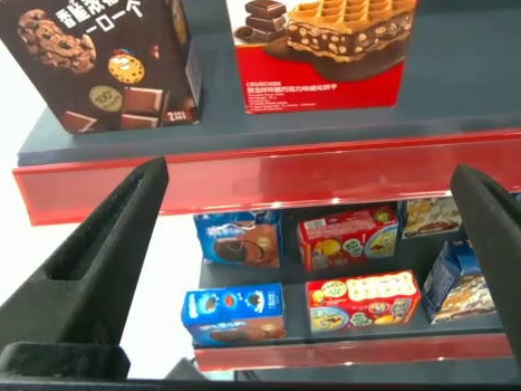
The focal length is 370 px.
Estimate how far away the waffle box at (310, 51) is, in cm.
18.4
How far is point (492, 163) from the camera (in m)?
0.205
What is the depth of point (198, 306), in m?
0.437
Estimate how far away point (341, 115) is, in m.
0.203
